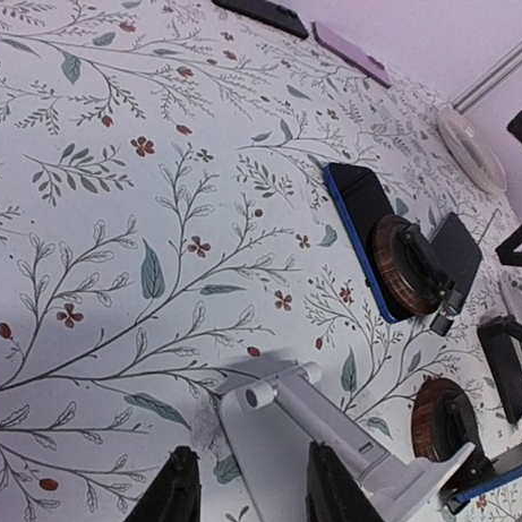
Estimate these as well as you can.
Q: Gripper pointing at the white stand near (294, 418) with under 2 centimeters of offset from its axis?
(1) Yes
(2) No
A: 2
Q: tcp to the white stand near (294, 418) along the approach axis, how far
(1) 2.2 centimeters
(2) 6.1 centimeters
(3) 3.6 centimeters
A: 2
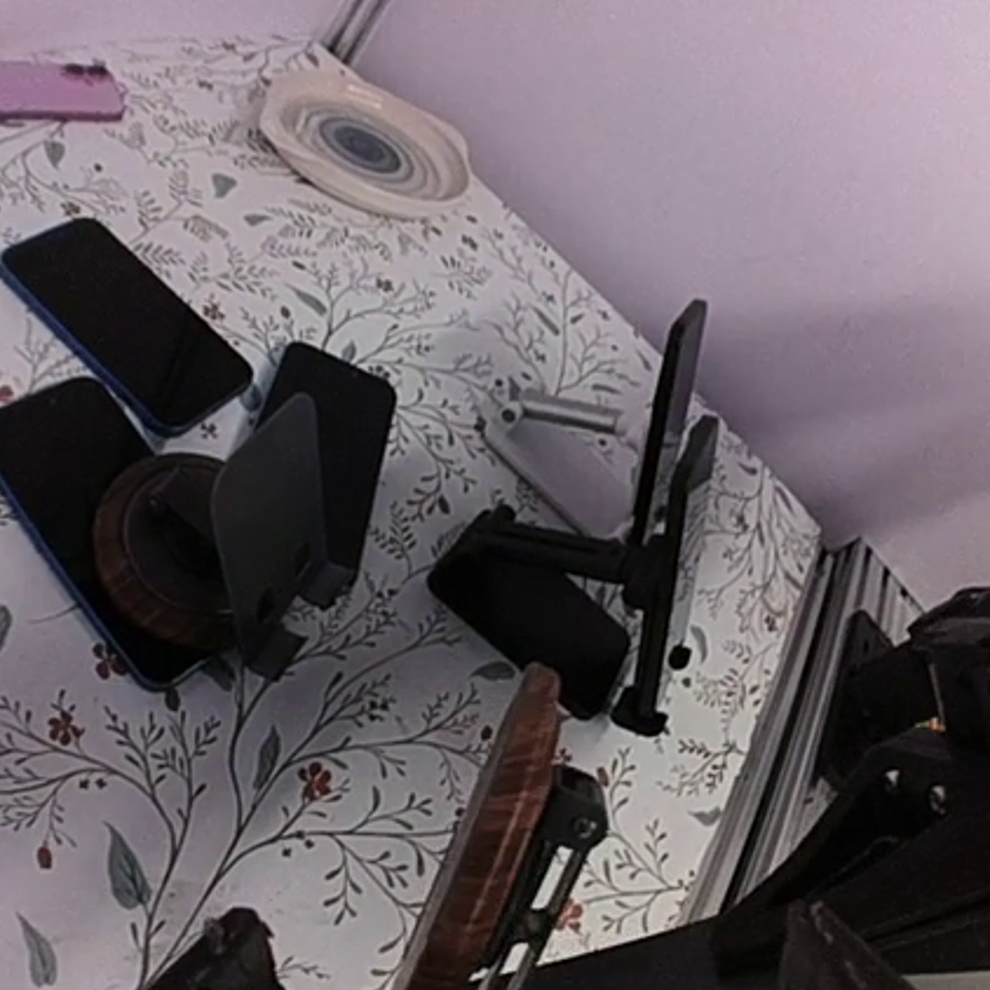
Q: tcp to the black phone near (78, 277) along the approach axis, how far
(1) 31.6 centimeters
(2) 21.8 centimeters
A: 1
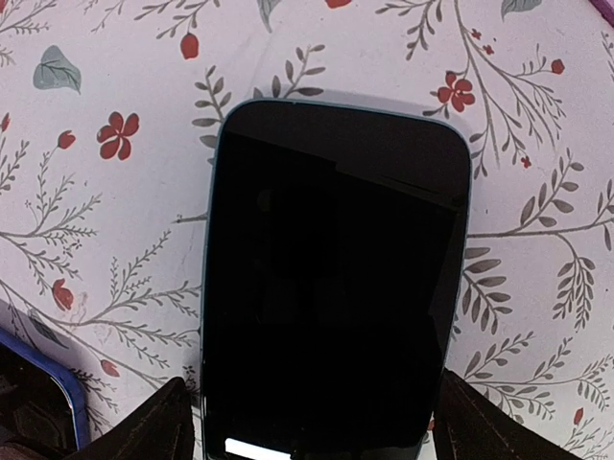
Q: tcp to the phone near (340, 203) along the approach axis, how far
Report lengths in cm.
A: 1.8 centimeters
